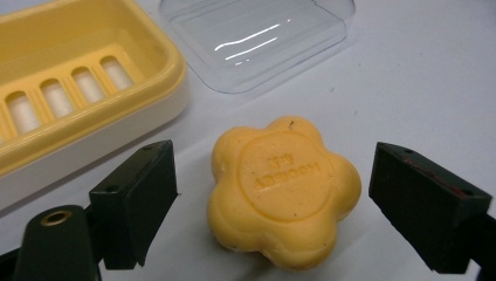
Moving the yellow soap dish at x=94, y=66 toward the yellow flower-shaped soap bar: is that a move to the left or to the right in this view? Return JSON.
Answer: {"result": "right"}
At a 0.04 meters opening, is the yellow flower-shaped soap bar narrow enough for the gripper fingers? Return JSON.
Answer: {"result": false}
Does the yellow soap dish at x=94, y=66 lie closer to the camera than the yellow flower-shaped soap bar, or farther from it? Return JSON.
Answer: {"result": "farther"}
